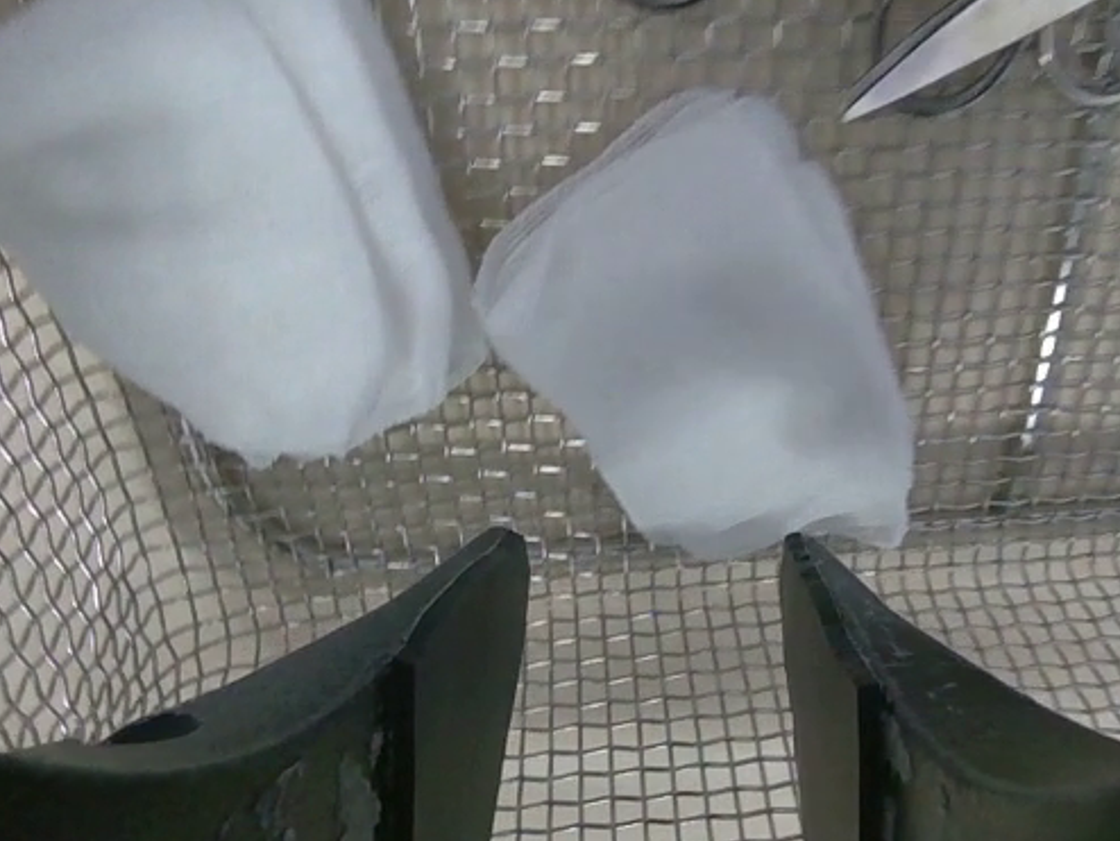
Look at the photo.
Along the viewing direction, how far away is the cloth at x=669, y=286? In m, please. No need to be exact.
about 0.14 m
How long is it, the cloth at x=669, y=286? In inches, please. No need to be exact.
about 3 in
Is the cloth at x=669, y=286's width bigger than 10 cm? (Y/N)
N
